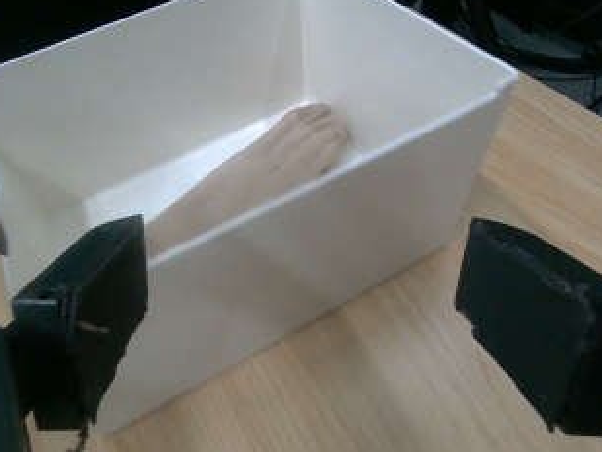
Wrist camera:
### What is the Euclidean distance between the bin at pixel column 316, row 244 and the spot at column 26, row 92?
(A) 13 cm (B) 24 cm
(B)

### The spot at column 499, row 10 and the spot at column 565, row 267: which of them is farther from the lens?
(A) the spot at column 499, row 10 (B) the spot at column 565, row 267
(A)

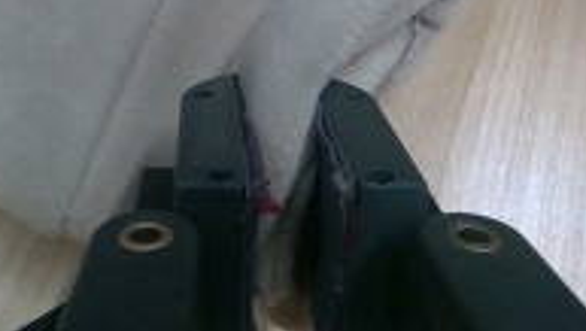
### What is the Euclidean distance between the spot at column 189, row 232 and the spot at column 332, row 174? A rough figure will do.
2 cm

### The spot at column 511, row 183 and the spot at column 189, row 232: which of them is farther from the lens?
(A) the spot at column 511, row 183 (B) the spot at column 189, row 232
(A)

